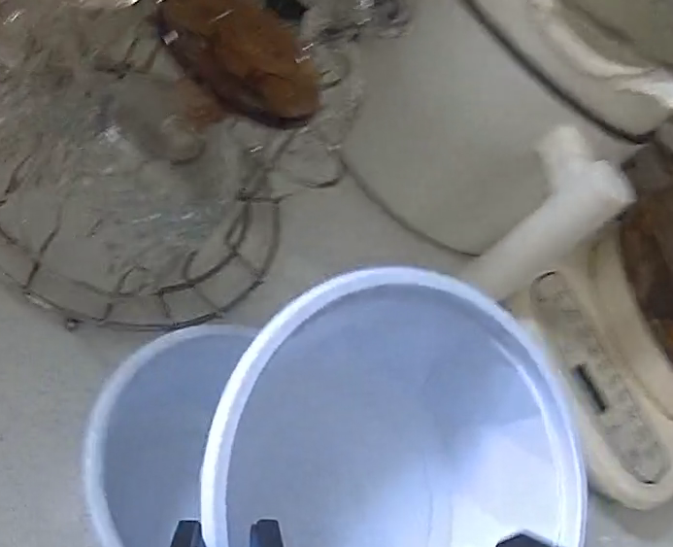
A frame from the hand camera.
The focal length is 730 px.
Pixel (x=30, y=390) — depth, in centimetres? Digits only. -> 25.7
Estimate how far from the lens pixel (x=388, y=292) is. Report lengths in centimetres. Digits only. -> 18.3
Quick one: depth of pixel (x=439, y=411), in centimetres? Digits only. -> 20.7
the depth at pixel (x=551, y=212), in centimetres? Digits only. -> 34.7
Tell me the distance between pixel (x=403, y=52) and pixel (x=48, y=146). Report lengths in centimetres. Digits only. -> 22.2
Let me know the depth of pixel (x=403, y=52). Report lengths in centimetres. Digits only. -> 38.6
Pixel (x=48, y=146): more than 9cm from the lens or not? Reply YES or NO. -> YES
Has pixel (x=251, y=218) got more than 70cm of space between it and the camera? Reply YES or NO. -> NO
